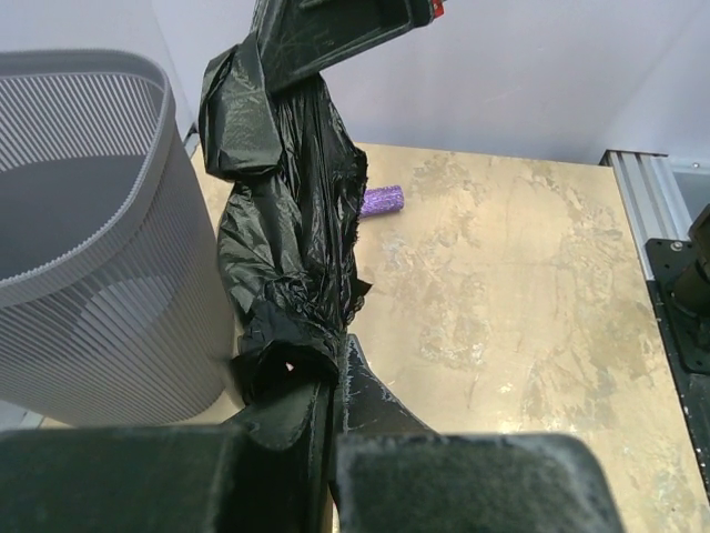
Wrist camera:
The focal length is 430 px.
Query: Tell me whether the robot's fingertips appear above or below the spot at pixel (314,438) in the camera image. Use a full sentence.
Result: In the camera image, the robot's fingertips are above the spot at pixel (314,438).
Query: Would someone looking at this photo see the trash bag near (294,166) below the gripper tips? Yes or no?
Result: No.
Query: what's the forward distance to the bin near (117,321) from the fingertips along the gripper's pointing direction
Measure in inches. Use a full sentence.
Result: Depth-wise, along the approach, the bin near (117,321) lies in front of the fingers by 3.6 inches.
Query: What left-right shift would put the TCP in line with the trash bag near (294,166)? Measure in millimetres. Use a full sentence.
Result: The side-to-side move that centers the gripper on the trash bag near (294,166) is 16 millimetres left.
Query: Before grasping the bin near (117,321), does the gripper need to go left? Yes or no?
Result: yes
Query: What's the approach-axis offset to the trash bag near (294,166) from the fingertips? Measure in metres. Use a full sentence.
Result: Measured along the approach axis, the fingertips are short of the trash bag near (294,166) by 0.053 metres.
